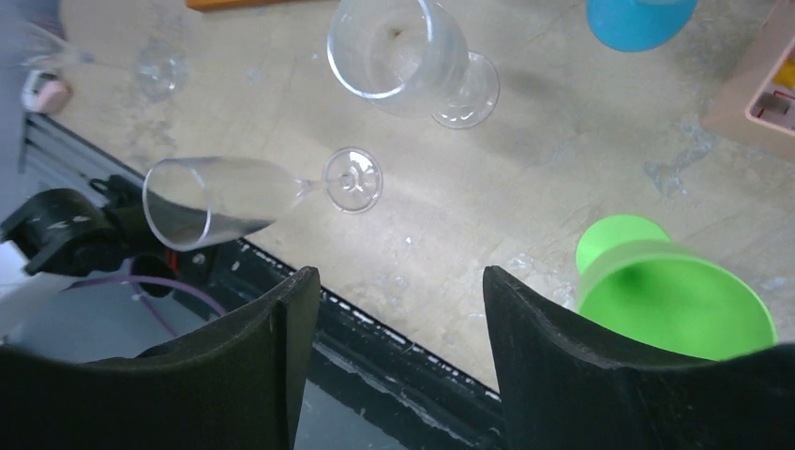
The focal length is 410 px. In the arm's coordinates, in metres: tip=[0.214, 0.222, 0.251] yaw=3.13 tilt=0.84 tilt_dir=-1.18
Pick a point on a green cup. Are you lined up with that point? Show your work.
Green cup: pixel (705, 313)
Where the gripper would land if lowered vertically: (507, 213)
Offset right in the image ≈ 0.125 m
Offset up in the image ≈ -0.037 m
Image right, in the arm's axes = (cos(yaw), sin(yaw)) = (cos(3.13), sin(3.13)) = (-1.000, 0.012)
Image up, in the arm's axes = (-sin(yaw), cos(yaw)) = (-0.012, -1.000)
Move = offset right × image right + offset up × image up = 0.125 × (-1.000, 0.012) + (-0.037) × (-0.012, -1.000) = (-0.125, 0.038) m
New position = tip + move = (0.214, 0.222) + (-0.125, 0.038) = (0.089, 0.260) m
Length of the move = √((-0.125)² + 0.038²) = 0.131 m
Lined up (within 0.02 m)? 0.131 ≥ 0.02, so no
